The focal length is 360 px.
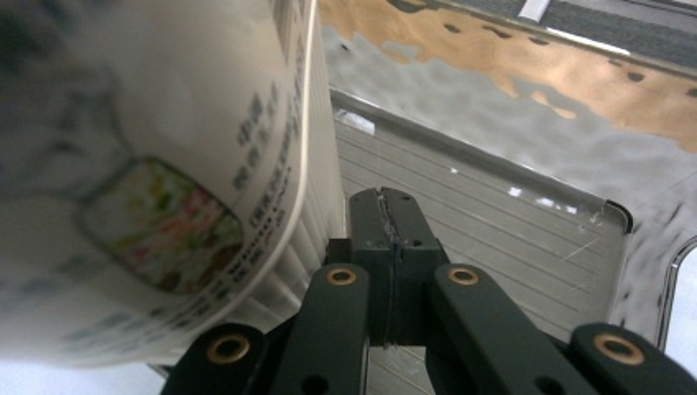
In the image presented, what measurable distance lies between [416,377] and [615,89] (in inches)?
5.33

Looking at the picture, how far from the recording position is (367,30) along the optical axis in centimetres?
16.8

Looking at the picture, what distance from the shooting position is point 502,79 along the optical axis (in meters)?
0.153

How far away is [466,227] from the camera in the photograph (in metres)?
0.173

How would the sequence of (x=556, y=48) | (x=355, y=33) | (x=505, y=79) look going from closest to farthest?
(x=556, y=48) → (x=505, y=79) → (x=355, y=33)

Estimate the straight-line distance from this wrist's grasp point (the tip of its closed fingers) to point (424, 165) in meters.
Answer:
0.088

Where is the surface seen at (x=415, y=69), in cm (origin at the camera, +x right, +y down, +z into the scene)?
(3.3, -6.1, 17.3)

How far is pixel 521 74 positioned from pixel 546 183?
0.062m

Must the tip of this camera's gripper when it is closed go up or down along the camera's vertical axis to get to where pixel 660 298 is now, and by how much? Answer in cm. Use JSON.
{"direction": "down", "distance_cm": 3.0}

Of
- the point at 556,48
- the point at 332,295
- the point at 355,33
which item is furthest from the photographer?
the point at 355,33

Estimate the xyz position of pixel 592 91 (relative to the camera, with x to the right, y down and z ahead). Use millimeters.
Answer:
(95, -41, 138)

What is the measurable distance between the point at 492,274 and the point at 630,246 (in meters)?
0.065

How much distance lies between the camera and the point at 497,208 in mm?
177

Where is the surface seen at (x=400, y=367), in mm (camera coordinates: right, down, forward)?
(22, 70, 146)

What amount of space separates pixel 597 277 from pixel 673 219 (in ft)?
0.121

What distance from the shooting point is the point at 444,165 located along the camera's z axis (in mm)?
190

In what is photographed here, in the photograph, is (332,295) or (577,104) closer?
(332,295)

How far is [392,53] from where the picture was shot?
17.2 cm

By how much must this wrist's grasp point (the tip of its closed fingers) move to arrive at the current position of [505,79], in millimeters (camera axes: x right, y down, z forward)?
(58, -56, 39)

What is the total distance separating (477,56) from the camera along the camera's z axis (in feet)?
0.491

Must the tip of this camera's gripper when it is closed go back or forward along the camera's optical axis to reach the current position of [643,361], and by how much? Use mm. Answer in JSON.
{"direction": "back", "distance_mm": 59}

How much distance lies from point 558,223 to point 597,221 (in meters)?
0.019

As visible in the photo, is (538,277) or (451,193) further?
(451,193)

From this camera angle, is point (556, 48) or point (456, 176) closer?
point (556, 48)

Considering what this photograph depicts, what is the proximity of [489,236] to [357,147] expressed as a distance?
8.2 centimetres

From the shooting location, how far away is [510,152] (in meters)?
0.183

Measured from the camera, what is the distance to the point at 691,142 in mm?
134
